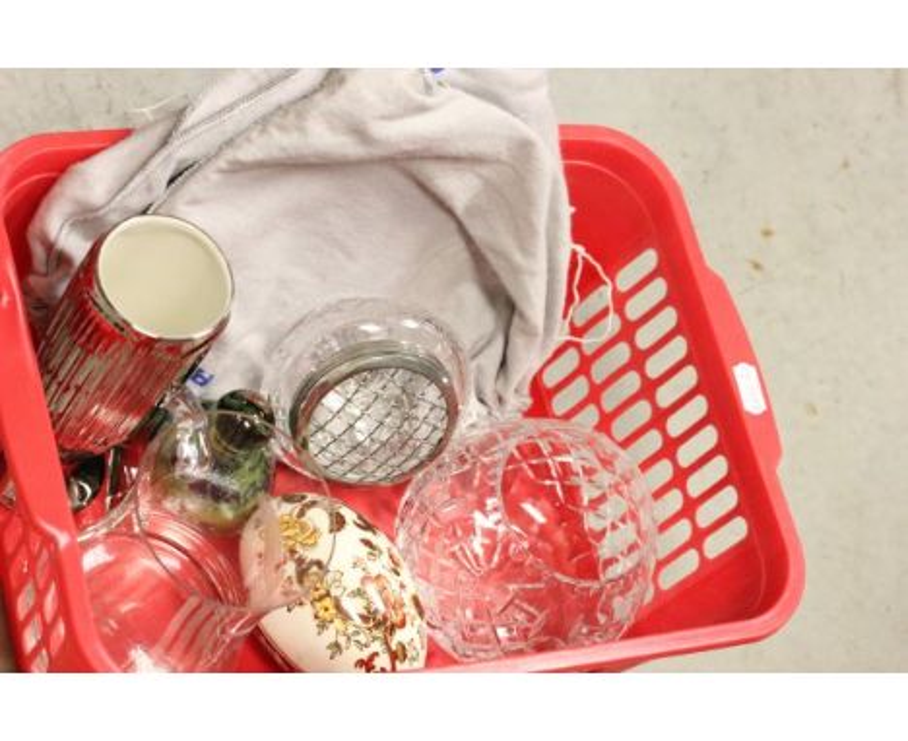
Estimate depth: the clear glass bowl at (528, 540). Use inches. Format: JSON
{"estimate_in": 50.0}
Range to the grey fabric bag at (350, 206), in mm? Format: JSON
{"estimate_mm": 1206}
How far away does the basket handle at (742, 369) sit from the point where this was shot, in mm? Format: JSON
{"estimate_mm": 1239}
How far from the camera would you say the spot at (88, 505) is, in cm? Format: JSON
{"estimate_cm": 120.4}
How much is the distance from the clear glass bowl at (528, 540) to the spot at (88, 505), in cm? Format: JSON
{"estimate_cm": 25.9}
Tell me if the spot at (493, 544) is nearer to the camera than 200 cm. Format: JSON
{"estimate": true}
